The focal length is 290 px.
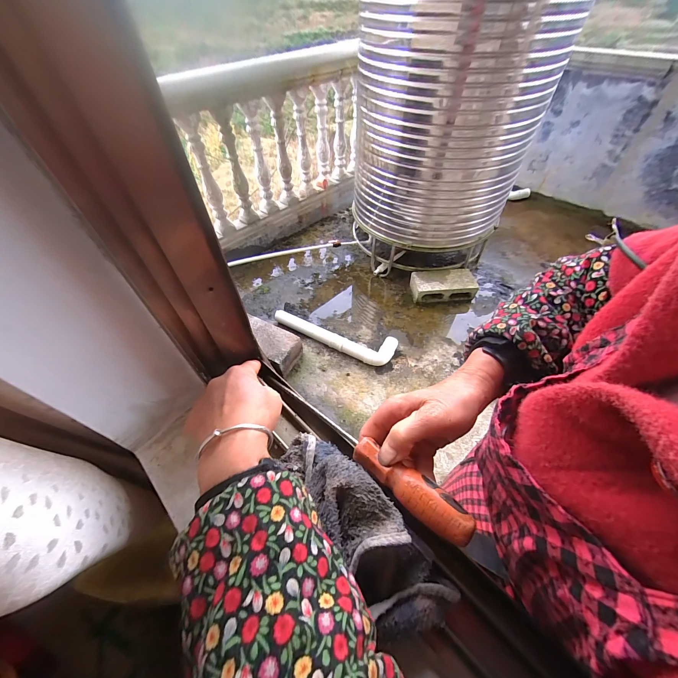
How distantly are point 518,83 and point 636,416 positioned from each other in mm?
1601

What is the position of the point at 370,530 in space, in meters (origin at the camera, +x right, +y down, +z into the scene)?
(0.024, 0.146, 0.219)

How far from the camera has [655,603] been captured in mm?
119

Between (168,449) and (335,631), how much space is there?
26.9 centimetres

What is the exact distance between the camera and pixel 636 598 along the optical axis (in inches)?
4.87

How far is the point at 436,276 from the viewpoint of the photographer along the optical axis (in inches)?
72.70

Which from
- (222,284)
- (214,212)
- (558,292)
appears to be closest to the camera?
(222,284)

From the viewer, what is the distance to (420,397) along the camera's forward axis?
0.840ft

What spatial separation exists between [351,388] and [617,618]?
138.7cm

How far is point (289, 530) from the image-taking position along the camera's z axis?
0.166 meters

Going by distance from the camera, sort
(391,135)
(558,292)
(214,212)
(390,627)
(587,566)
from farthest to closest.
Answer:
(214,212), (391,135), (558,292), (390,627), (587,566)

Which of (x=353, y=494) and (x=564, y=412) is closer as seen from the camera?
(x=564, y=412)

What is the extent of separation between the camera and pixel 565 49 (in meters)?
1.138

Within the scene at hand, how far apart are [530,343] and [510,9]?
1410mm

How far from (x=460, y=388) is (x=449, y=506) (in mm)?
96

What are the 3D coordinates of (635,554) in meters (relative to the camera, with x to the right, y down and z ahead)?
(0.132, 0.096, 0.128)

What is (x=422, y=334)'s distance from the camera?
1725mm

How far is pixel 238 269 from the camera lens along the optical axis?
2.055m

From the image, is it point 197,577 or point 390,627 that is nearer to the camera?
point 197,577

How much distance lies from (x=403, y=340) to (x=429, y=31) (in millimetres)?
1285

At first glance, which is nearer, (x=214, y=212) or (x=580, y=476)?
(x=580, y=476)

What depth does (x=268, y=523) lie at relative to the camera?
16.4cm

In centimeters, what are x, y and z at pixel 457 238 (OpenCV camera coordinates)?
(70.6, -59.9, 171.2)
